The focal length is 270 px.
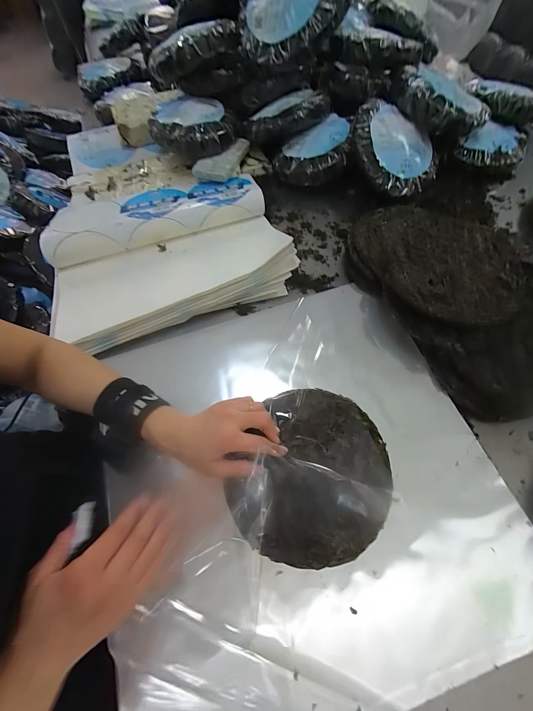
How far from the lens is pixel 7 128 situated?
0.985 m

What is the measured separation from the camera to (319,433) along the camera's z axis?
358 millimetres

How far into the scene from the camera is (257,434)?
1.090 feet

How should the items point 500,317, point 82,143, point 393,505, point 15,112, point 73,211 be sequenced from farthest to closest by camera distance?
point 15,112 > point 82,143 > point 73,211 > point 500,317 > point 393,505

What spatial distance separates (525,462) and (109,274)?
0.737 meters

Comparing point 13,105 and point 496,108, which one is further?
point 13,105

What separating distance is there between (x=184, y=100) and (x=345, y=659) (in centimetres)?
95.2

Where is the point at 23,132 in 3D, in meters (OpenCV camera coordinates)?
(-0.864, -0.791, 0.974)

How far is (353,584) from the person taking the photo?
1.055 feet

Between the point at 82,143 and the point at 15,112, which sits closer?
the point at 82,143

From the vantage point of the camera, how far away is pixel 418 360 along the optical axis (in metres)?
0.479

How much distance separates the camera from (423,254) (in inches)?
16.90

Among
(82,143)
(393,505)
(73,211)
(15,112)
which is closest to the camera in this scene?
(393,505)

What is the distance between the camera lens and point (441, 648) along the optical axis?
0.294 m

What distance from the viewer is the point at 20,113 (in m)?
1.046

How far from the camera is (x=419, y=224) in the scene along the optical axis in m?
0.452

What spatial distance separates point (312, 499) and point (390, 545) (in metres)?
0.118

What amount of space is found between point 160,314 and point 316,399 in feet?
0.949

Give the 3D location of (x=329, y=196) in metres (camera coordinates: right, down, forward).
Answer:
(0.142, -0.358, 0.616)

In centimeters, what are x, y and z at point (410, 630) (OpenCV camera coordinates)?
(15.8, 30.2, 30.2)

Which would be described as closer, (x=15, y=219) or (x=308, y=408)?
(x=308, y=408)

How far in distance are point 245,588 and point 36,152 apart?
140.7 cm

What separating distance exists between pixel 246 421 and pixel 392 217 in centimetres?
47.1
